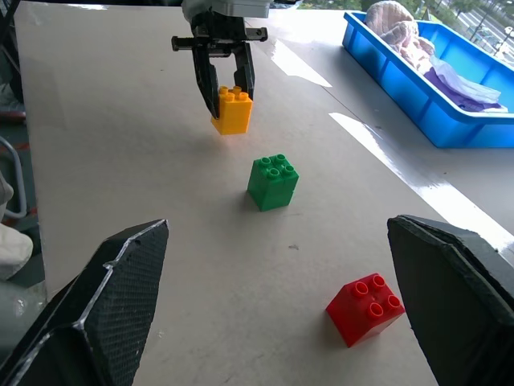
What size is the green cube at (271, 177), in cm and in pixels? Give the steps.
Actual size ≈ 4.6 cm
Opposite edges: (266, 157), (279, 207)
Size in the image = sqrt((279 - 266)^2 + (207 - 157)^2) = 52 px
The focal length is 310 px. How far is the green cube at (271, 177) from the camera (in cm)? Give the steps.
Depth = focal length * actual size / size in the image = 310 * 4.6 / 52 = 27.4 cm
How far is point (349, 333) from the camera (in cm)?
20.8
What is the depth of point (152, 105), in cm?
36.5
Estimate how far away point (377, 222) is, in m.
0.291
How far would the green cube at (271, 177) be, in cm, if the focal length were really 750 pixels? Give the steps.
Depth = focal length * actual size / size in the image = 750 * 4.6 / 52 = 66.3 cm
